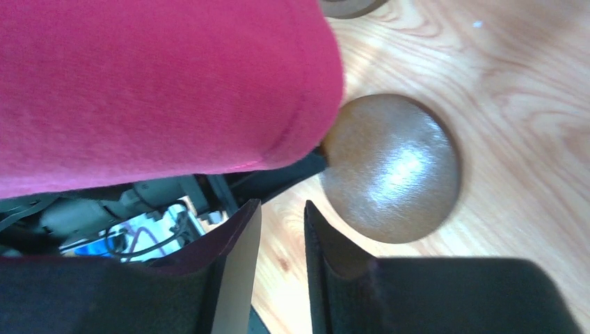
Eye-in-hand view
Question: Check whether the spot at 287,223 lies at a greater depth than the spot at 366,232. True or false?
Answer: True

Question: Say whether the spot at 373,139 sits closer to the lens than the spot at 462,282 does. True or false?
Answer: False

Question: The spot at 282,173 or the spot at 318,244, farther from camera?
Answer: spot at 282,173

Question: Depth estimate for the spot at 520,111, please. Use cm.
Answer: 15.9

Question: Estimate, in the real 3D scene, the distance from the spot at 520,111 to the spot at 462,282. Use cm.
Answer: 17.0

